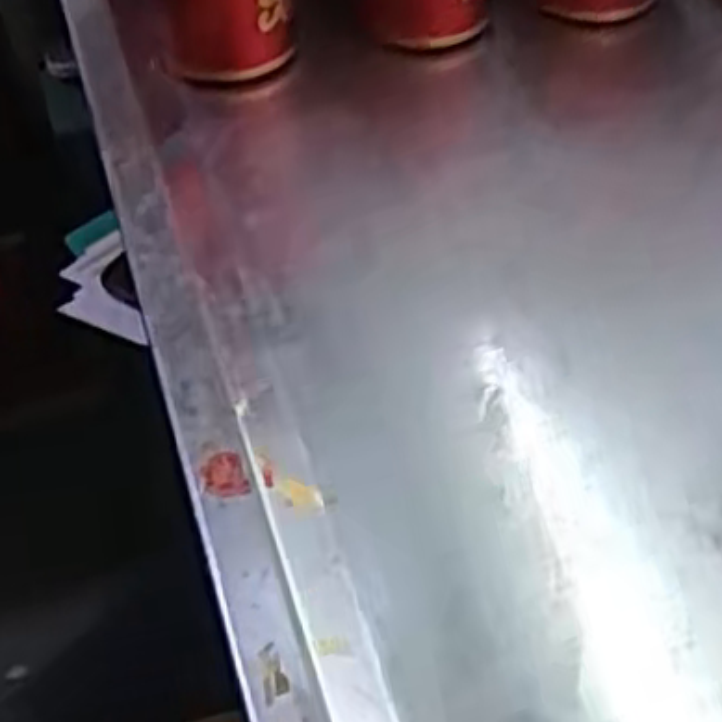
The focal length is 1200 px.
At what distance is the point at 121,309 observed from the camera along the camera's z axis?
0.86 m

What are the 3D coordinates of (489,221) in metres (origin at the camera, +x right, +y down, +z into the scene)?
(0.057, -0.062, 0.532)

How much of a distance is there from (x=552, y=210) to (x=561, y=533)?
0.564ft

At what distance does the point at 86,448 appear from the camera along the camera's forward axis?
130.6 cm

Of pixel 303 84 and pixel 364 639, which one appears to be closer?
pixel 364 639

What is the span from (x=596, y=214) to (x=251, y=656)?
9.88 inches

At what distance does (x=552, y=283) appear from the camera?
501 millimetres

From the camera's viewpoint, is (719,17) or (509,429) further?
(719,17)

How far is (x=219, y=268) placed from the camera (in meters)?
0.53

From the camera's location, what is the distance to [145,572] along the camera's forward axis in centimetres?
122.7

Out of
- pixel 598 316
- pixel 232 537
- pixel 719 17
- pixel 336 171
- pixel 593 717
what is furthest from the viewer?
pixel 719 17

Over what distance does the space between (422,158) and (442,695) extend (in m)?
0.27

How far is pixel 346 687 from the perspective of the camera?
38.8cm

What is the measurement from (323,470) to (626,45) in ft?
1.01

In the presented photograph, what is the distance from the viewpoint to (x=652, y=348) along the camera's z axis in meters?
0.47

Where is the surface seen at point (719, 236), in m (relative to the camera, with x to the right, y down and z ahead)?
(0.154, -0.053, 0.511)

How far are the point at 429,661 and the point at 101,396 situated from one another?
2.885 feet

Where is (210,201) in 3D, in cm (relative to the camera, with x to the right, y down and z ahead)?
(-7.1, -7.5, 56.2)

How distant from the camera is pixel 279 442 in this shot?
1.487ft

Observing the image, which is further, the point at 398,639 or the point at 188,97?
the point at 188,97

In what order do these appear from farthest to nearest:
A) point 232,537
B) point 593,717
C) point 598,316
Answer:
1. point 598,316
2. point 232,537
3. point 593,717

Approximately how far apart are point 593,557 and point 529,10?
330 millimetres

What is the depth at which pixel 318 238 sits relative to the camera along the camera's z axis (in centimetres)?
53.6
